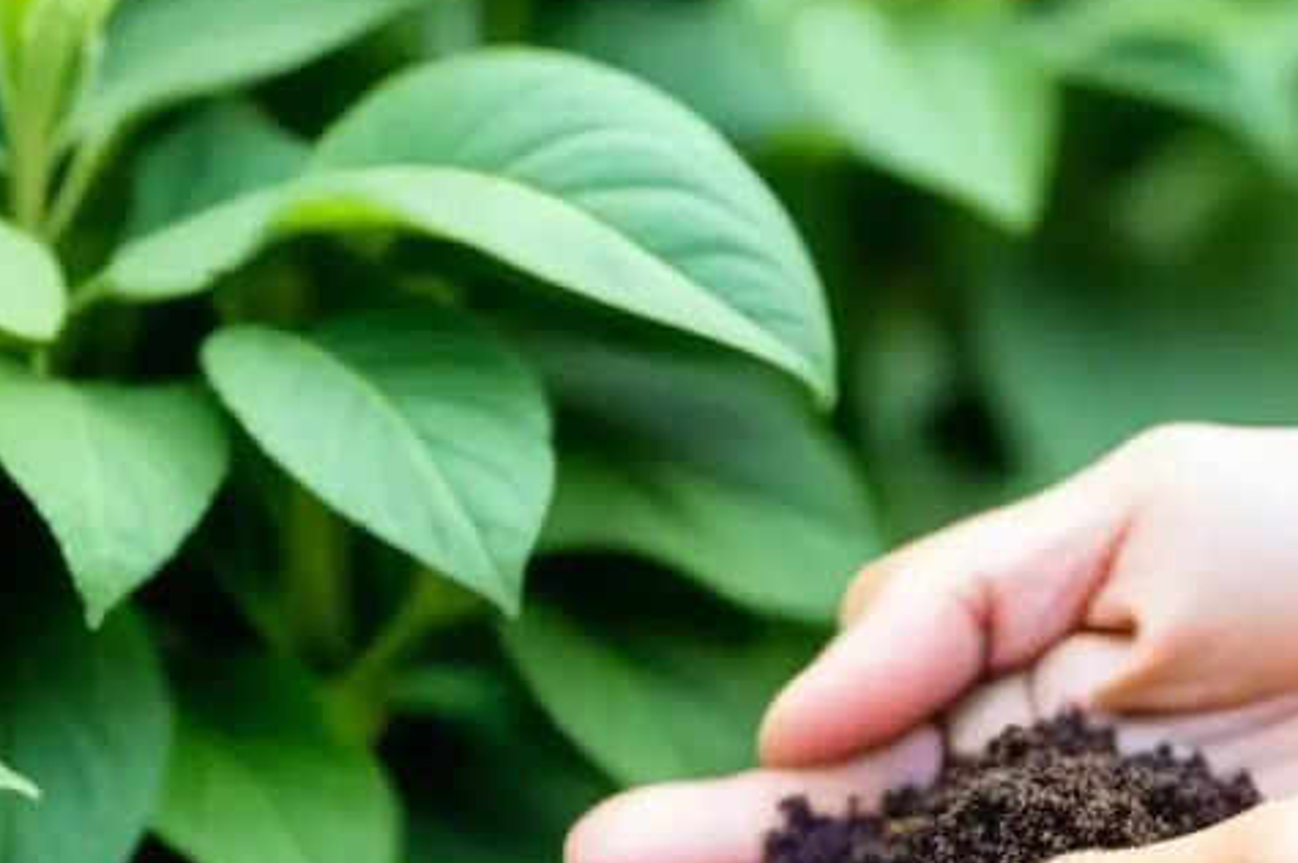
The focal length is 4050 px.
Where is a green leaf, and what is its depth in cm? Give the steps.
Pixel: (539, 206)
Endpoints: (135, 238), (796, 233)
Span in the image = √((796 - 135)² + (238 - 233)²) = 661 px
Physical span ≈ 11.3 cm
Depth = focal length · physical span / span in the image = 4050 · 11.3 / 661 = 69.2 cm
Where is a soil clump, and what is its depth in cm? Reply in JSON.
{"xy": [965, 858], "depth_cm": 66.7}
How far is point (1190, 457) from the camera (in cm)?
70.5
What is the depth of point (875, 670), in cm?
69.0
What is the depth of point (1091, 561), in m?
0.71
